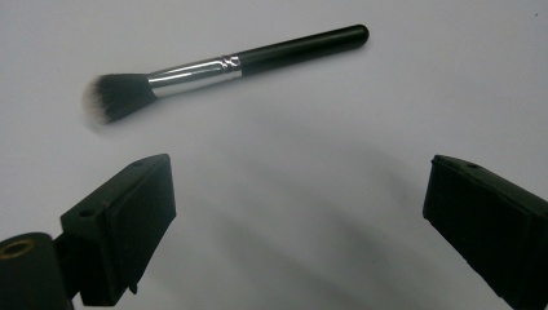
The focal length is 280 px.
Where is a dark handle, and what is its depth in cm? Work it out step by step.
Location: (261, 60)
Edge pixels: (242, 64), (367, 33)
Size in the image = √((367 − 242)² + (64 − 33)²) = 129 px
Real size ≈ 7.0 cm
Depth = focal length × real size ÷ size in the image = 280 × 7.0 ÷ 129 = 15.2 cm
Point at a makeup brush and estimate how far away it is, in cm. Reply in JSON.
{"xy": [119, 93], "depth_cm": 13.3}
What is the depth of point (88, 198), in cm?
6.6
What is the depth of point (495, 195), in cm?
6.4
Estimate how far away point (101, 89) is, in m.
0.130
